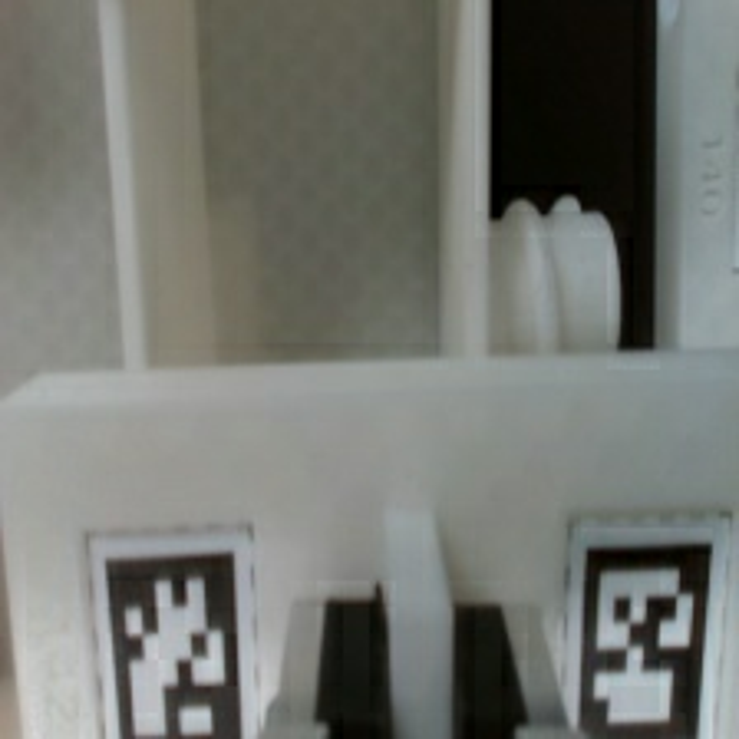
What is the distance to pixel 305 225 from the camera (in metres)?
0.13

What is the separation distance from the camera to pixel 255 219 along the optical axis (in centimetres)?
13.3

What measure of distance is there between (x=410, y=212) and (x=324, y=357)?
1.21 inches

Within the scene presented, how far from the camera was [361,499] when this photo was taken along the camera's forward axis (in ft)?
0.24

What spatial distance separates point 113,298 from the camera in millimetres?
136

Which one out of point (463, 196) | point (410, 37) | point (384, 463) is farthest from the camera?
point (410, 37)

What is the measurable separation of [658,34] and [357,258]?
0.08 metres

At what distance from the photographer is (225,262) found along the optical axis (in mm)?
135

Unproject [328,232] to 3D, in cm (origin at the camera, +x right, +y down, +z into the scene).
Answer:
(-1.2, -1.9, 13.3)

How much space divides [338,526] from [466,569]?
1.9cm

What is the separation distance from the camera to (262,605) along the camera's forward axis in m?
0.07

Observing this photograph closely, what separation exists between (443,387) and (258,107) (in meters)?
0.08

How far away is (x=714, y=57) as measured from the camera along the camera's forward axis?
116mm

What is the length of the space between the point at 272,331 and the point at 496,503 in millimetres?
78

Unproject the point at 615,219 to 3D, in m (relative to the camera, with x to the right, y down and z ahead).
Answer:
(0.061, -0.020, 0.132)

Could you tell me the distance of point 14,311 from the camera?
0.445 feet

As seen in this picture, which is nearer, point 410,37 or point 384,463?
point 384,463

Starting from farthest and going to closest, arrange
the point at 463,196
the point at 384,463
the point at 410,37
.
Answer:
the point at 410,37
the point at 463,196
the point at 384,463

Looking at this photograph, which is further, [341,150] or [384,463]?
[341,150]

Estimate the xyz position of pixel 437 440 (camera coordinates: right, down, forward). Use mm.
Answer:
(9, 6, 71)

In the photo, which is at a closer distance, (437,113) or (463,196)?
(463,196)

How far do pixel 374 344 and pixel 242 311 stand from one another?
0.04m

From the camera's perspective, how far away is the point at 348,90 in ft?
0.43
